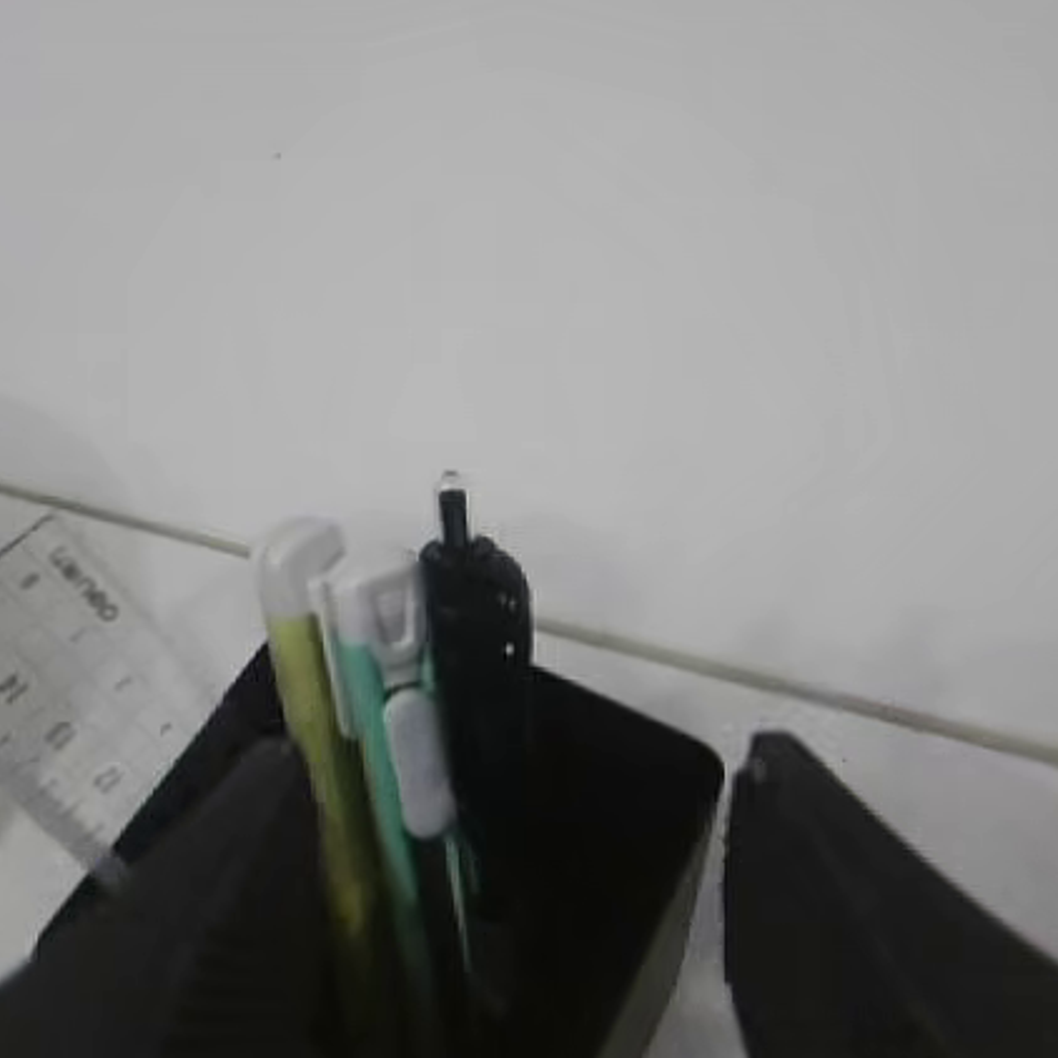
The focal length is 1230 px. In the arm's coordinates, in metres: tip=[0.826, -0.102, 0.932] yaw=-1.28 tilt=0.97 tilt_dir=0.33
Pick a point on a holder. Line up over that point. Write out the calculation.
Holder: at (600, 961)
Spot straight below the gripper: (539, 949)
Error right in the image: about 0.010 m
Error up in the image: about -0.003 m
Image right, in the arm's axes = (cos(yaw), sin(yaw)) = (cos(-1.28), sin(-1.28)) = (0.287, -0.958)
Image up, in the arm's axes = (-sin(yaw), cos(yaw)) = (0.958, 0.287)
Move = error right * image right + error up * image up = 0.010 * (0.287, -0.958) + (-0.003) * (0.958, 0.287) = (0.000, -0.010) m
New position = tip + move = (0.826, -0.102) + (0.000, -0.010) = (0.826, -0.112) m
Length of the move = sqrt(0.000^2 + (-0.010)^2) = 0.010 m
Already lined up (within 0.02 m)? 0.010 < 0.02, so yes
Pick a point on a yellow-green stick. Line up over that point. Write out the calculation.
Yellow-green stick: at (307, 710)
Spot straight below the gripper: (539, 949)
Error right in the image: about -0.034 m
Error up in the image: about 0.033 m
Image right, in the arm's axes = (cos(yaw), sin(yaw)) = (cos(-1.28), sin(-1.28)) = (0.287, -0.958)
Image up, in the arm's axes = (-sin(yaw), cos(yaw)) = (0.958, 0.287)
Move = error right * image right + error up * image up = -0.034 * (0.287, -0.958) + 0.033 * (0.958, 0.287) = (0.022, 0.042) m
New position = tip + move = (0.826, -0.102) + (0.022, 0.042) = (0.848, -0.060) m
Length of the move = sqrt(0.022^2 + 0.042^2) = 0.047 m
Already lined up (within 0.02 m)? 0.047 >= 0.02, so no
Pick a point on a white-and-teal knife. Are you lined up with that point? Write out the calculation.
White-and-teal knife: at (389, 710)
Spot straight below the gripper: (539, 949)
Error right in the image: about -0.021 m
Error up in the image: about 0.030 m
Image right, in the arm's axes = (cos(yaw), sin(yaw)) = (cos(-1.28), sin(-1.28)) = (0.287, -0.958)
Image up, in the arm's axes = (-sin(yaw), cos(yaw)) = (0.958, 0.287)
Move = error right * image right + error up * image up = -0.021 * (0.287, -0.958) + 0.030 * (0.958, 0.287) = (0.023, 0.029) m
New position = tip + move = (0.826, -0.102) + (0.023, 0.029) = (0.849, -0.073) m
Length of the move = sqrt(0.023^2 + 0.029^2) = 0.037 m
Lined up (within 0.02 m)? 0.037 >= 0.02, so no
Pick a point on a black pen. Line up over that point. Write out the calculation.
Black pen: at (480, 638)
Spot straight below the gripper: (539, 949)
Error right in the image: about -0.007 m
Error up in the image: about 0.037 m
Image right, in the arm's axes = (cos(yaw), sin(yaw)) = (cos(-1.28), sin(-1.28)) = (0.287, -0.958)
Image up, in the arm's axes = (-sin(yaw), cos(yaw)) = (0.958, 0.287)
Move = error right * image right + error up * image up = -0.007 * (0.287, -0.958) + 0.037 * (0.958, 0.287) = (0.033, 0.017) m
New position = tip + move = (0.826, -0.102) + (0.033, 0.017) = (0.859, -0.085) m
Length of the move = sqrt(0.033^2 + 0.017^2) = 0.037 m
Already lined up (within 0.02 m)? 0.037 >= 0.02, so no
